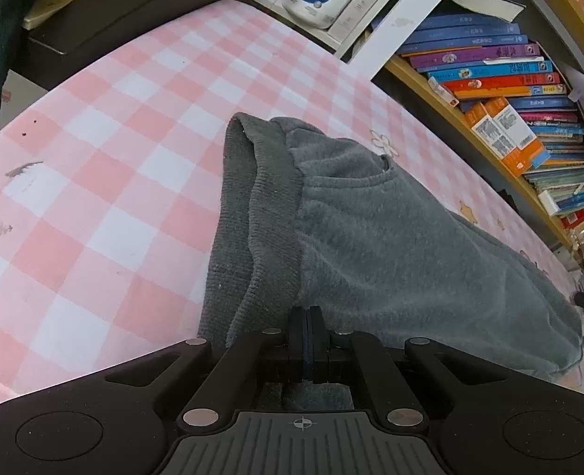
Weighing the black box at column 126, row 3 against the pink checked tablecloth at column 116, row 188 for camera distance, the nearer is the pink checked tablecloth.
Taking depth into account, the black box at column 126, row 3 and the pink checked tablecloth at column 116, row 188 are 16.8 cm apart.
The bookshelf at column 512, row 95 has a depth from the camera of 45.3 cm.
Between pixel column 73, row 319 and pixel column 168, row 103, the distance is 14.6 cm.
The camera sees pixel column 310, row 50 at a depth of 38.4 cm.
The depth of pixel column 117, row 143 is 16.4 cm.
